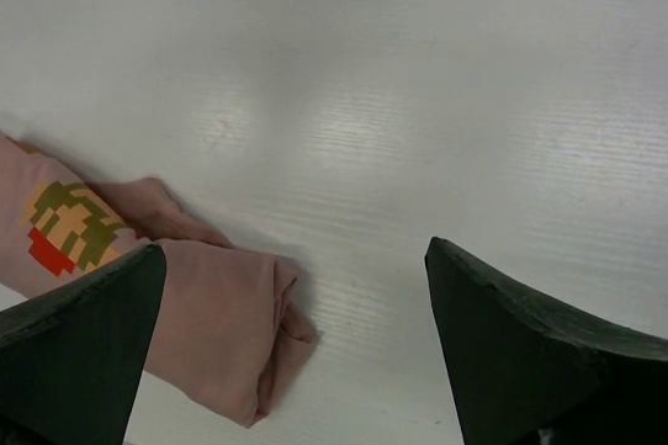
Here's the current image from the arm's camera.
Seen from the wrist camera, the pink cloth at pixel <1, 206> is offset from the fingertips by 0.19 m left.
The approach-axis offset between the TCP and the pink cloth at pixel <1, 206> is 0.11 m.
